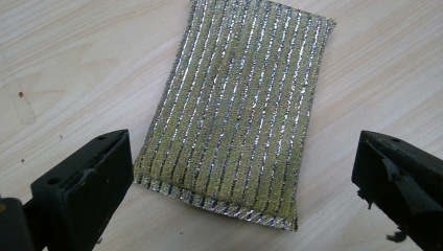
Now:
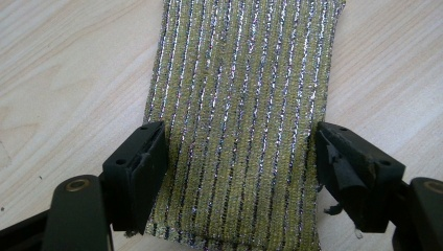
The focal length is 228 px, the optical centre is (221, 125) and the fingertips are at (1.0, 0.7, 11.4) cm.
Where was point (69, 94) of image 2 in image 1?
[95, 69]
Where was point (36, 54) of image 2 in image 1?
[70, 33]
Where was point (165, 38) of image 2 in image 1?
[190, 31]
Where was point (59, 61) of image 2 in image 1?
[90, 40]
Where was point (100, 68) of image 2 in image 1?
[126, 51]
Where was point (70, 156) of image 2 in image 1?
[90, 121]
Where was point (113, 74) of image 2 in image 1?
[136, 57]
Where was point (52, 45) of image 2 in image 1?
[86, 27]
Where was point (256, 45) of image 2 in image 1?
[263, 46]
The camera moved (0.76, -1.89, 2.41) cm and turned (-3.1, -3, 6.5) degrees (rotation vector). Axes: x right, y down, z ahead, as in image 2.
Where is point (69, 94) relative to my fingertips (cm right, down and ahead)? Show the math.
In image 1: (95, 69)
Lens distortion: small
With the camera's turn undone = (95, 69) rotated by (3.1, 3, -6.5) degrees = (103, 71)
Shift in x = 103 − 69 = 34 px
Pixels from centre = 103 − 221 = -118 px
Depth = (focal length × move right − pixels from centre × move ahead) / shift = (228 × 0.76 − (-118) × 2.41) / 34 = (173.28 − (-284.38)) / 34 = 457.66 / 34 = 13.5 cm
Right of the camera ≈ -9.2 cm
Down from the camera ≈ -1.8 cm
Offset = (right, down, depth) − fingertips = (-9.2, -1.8, 13.5) − (1.0, 0.7, 11.4) = (-10.2, -2.5, 2.1) cm
Would the fingertips close on that exact spot? no
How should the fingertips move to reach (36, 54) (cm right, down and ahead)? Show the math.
In image 1: (70, 33)
Lens distortion: small
With the camera's turn undone = (70, 33) rotated by (3.1, 3, -6.5) degrees = (74, 39)
Shift in x = 74 − 36 = 38 px
Pixels from centre = 74 − 221 = -147 px
Depth = (focal length × move right − pixels from centre × move ahead) / shift = (228 × 0.76 − (-147) × 2.41) / 38 = (173.28 − (-354.27)) / 38 = 527.55 / 38 = 13.9 cm
Right of the camera ≈ -11.5 cm
Down from the camera ≈ -4.4 cm
Offset = (right, down, depth) − fingertips = (-11.5, -4.4, 13.9) − (1.0, 0.7, 11.4) = (-12.5, -5.1, 2.5) cm
Would the fingertips close on that exact spot? no
